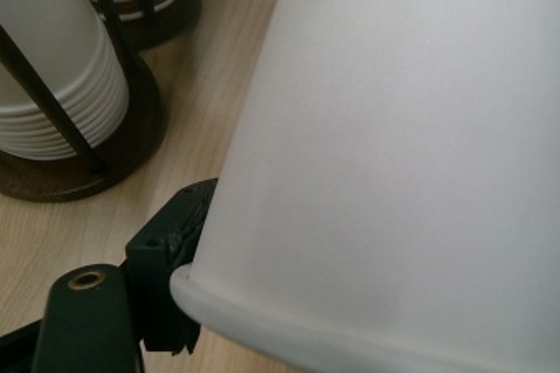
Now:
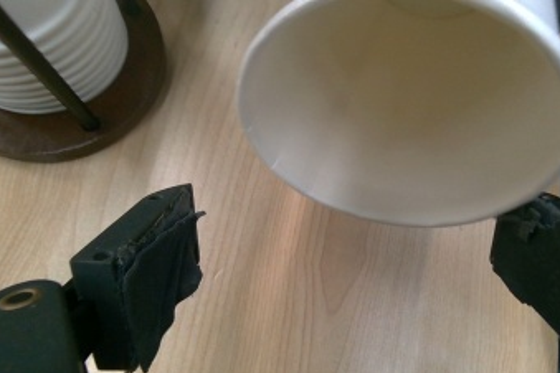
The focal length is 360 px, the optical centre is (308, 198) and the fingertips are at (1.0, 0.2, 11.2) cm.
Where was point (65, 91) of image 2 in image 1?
[78, 139]
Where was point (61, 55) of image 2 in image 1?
[78, 110]
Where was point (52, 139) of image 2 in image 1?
[62, 181]
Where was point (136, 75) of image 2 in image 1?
[136, 125]
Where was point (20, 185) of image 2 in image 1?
[31, 223]
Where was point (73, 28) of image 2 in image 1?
[89, 88]
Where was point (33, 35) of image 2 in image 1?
[59, 95]
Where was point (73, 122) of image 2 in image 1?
[81, 167]
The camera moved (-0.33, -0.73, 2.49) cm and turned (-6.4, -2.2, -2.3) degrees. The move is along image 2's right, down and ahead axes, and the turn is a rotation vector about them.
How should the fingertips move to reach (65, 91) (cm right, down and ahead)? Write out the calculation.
Match in image 1: (78, 139)
Lens distortion: small
With the camera's turn undone = (78, 139) rotated by (6.4, 2.2, 2.3) degrees = (95, 90)
Parallax in x = 95 - 65 = 30 px
Pixels from centre = 95 - 308 = -213 px
Depth = (focal length * move right - pixels from centre * move ahead) / parallax = (360 * (-0.33) - (-213) * 2.49) / 30 = (-118.8 - (-530.37)) / 30 = 411.57 / 30 = 13.7 cm
Right of the camera: about -9.4 cm
Down from the camera: about -4.1 cm
Offset = (right, down, depth) - fingertips = (-9.4, -4.1, 13.7) - (1.0, 0.2, 11.2) = (-10.4, -4.3, 2.5) cm
Would closing now pinch that exact spot? no
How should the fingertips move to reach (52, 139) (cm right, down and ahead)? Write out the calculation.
Match in image 1: (62, 181)
Lens distortion: small
With the camera's turn undone = (62, 181) rotated by (6.4, 2.2, 2.3) degrees = (80, 132)
Parallax in x = 80 - 52 = 28 px
Pixels from centre = 80 - 308 = -228 px
Depth = (focal length * move right - pixels from centre * move ahead) / parallax = (360 * (-0.33) - (-228) * 2.49) / 28 = (-118.8 - (-567.72)) / 28 = 448.92 / 28 = 16.0 cm
Right of the camera: about -11.6 cm
Down from the camera: about -2.6 cm
Offset = (right, down, depth) - fingertips = (-11.6, -2.6, 16.0) - (1.0, 0.2, 11.2) = (-12.6, -2.8, 4.8) cm
Would closing now pinch that exact spot? no
